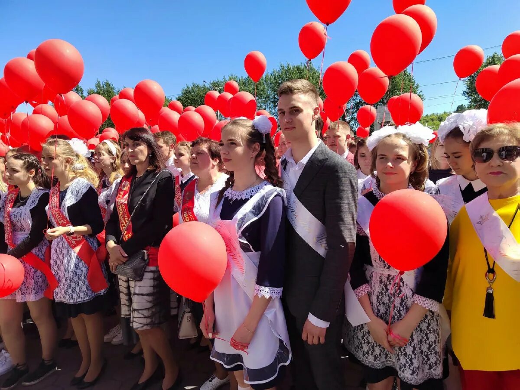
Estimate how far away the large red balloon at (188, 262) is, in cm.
132.3
